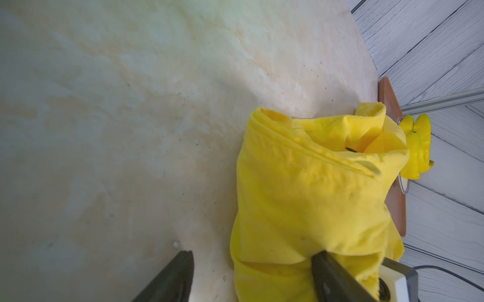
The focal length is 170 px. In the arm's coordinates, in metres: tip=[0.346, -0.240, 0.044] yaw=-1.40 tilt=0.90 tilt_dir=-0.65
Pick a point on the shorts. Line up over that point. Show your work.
Shorts: pixel (314, 195)
Spot straight below the gripper: (244, 250)
Offset right in the picture ≈ 0.016 m
Offset up in the picture ≈ 0.030 m
Picture right, in the arm's axes = (cos(yaw), sin(yaw)) = (cos(-1.40), sin(-1.40)) = (0.170, -0.985)
Picture up, in the arm's axes = (-sin(yaw), cos(yaw)) = (0.985, 0.170)
Move = offset right × picture right + offset up × picture up = 0.016 × (0.170, -0.985) + 0.030 × (0.985, 0.170) = (0.032, -0.011) m
New position = tip + move = (0.346, -0.240) + (0.032, -0.011) = (0.378, -0.251) m
Distance to move = √(0.032² + (-0.011)²) = 0.034 m
Lined up to begin with (within 0.02 m)? 0.034 ≥ 0.02, so no
